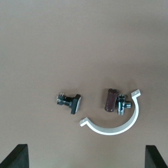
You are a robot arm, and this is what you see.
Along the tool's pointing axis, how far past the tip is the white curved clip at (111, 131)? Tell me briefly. About 16.8 inches.
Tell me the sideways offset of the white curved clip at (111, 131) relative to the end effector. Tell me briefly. Estimate: 1.9 inches to the right.
